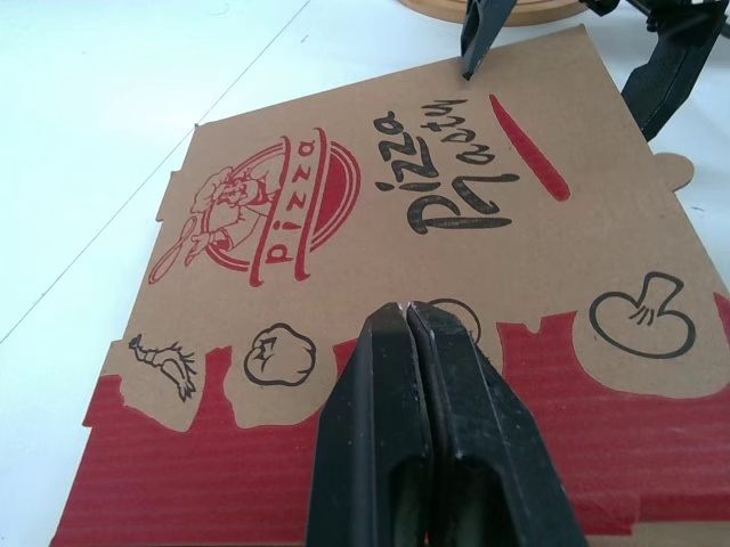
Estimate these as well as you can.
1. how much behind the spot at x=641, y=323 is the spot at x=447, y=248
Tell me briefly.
Around 2.7 centimeters deeper.
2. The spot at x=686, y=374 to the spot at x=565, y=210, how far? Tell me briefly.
Approximately 5.0 centimeters.
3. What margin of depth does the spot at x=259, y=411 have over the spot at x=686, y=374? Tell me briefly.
Approximately 2.2 centimeters.
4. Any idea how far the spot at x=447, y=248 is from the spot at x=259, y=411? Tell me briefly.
Roughly 6.9 centimeters.
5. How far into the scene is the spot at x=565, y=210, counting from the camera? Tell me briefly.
12.4 centimeters, roughly.
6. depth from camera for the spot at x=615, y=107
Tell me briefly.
Looks like 13.8 centimeters.
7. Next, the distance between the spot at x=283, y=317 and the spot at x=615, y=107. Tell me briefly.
roughly 12.0 centimeters
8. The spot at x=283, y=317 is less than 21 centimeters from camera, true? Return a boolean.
true
